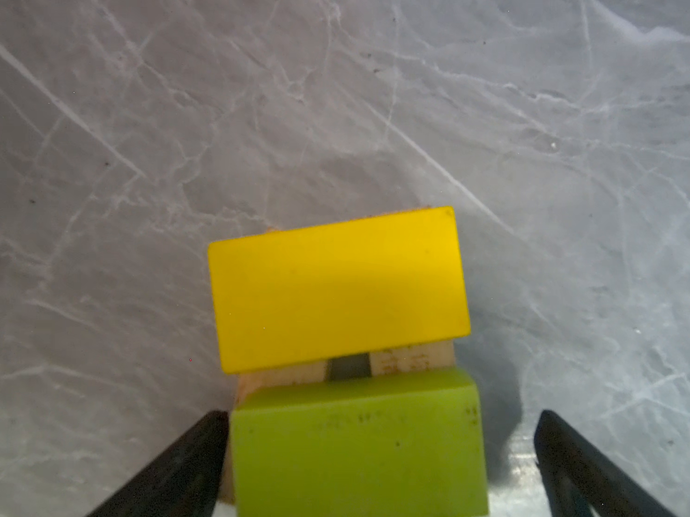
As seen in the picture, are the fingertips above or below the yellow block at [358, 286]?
In the picture, the fingertips are below the yellow block at [358, 286].
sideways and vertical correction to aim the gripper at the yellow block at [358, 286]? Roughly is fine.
Go 1 cm left and 5 cm up.
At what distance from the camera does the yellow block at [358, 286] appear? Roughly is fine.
Approximately 8 cm.
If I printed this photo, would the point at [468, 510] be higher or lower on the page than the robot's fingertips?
In the photo, the point at [468, 510] appears lower than the robot's fingertips.
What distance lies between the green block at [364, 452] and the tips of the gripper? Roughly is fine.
It's 2 cm.
